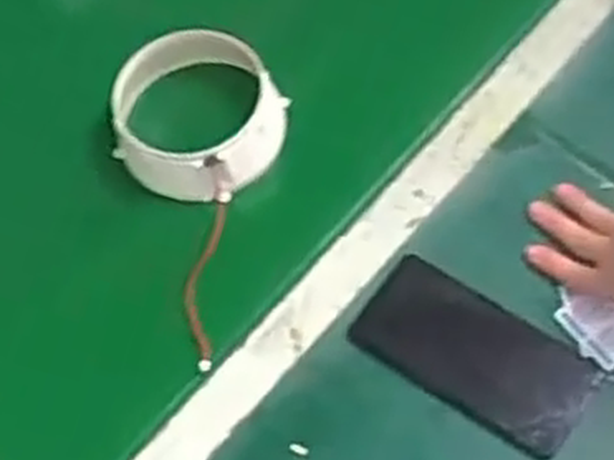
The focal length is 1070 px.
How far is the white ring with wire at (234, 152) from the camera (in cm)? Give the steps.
Endpoints: (109, 109), (288, 109)
Actual size ≈ 13.6 cm
Size in the image = 288 − 109 = 179 px
Depth = focal length × actual size / size in the image = 1070 × 13.6 / 179 = 81.3 cm
